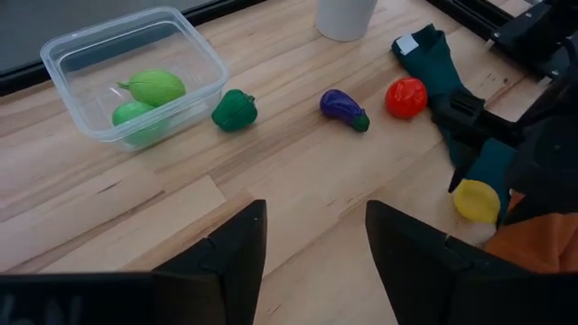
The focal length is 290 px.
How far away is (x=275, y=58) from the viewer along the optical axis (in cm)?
46.1

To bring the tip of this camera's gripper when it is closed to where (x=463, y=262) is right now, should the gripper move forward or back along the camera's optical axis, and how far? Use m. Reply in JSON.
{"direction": "back", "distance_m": 0.049}

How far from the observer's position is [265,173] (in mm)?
360

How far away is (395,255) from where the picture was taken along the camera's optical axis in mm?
84

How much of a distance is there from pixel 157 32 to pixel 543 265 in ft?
1.812

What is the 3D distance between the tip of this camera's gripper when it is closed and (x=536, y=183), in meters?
0.185

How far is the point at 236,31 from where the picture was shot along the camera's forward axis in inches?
19.11

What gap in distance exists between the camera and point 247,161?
36.6cm

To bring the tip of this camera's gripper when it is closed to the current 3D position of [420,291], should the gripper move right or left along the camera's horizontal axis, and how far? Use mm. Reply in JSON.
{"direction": "right", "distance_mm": 22}

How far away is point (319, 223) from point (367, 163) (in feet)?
0.345

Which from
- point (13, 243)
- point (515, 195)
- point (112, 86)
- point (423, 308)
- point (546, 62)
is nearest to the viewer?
point (423, 308)

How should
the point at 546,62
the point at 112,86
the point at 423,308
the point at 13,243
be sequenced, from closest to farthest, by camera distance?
the point at 423,308 → the point at 13,243 → the point at 112,86 → the point at 546,62

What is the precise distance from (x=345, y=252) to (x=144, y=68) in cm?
37.9

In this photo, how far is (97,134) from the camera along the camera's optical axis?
288mm

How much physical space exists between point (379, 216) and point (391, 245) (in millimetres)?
10

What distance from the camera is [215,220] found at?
0.326 m

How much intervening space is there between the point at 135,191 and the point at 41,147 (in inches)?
5.35

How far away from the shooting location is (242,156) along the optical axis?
36.8 cm

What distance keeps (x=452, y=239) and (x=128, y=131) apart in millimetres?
313

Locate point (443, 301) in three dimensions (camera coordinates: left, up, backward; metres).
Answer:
(-0.033, -0.029, -0.062)

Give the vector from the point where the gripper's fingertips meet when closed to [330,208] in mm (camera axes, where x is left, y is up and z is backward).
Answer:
(-36, -31, -235)

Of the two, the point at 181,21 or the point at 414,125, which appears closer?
the point at 181,21

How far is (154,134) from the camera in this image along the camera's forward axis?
1.143 feet

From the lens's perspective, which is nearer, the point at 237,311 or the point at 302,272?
the point at 237,311

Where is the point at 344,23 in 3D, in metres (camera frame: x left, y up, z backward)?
(-0.086, 0.228, -0.469)

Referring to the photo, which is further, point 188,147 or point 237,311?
point 188,147

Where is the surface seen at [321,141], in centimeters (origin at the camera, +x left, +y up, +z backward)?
(-4.1, 3.2, -39.0)
